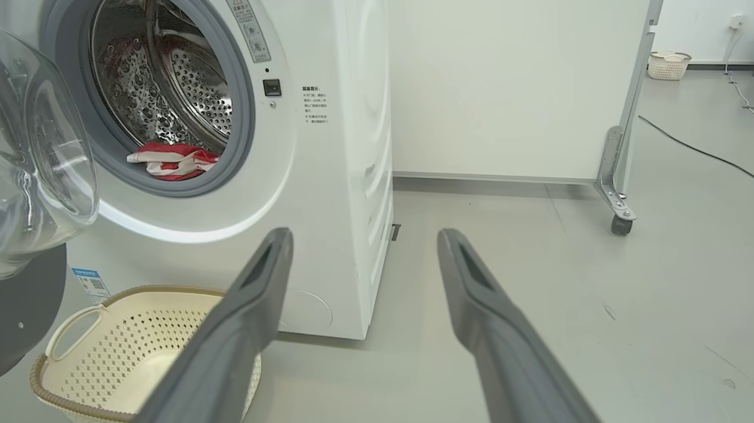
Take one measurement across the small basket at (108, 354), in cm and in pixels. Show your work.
Physical size ≈ 24.7 cm
Edge pixels: (65, 414), (159, 286)
Apparent size = √((159 − 65)² + (414 − 286)²) = 159 px
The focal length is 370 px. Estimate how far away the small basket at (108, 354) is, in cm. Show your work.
Distance = focal length × physical size / apparent size = 370 × 24.7 / 159 = 57.5 cm
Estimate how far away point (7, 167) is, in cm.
33.2
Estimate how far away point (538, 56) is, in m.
0.89
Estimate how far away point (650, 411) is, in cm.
54.1
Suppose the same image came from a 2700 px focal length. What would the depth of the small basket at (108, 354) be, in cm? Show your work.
Distance = focal length × physical size / apparent size = 2700 × 24.7 / 159 = 419.4 cm
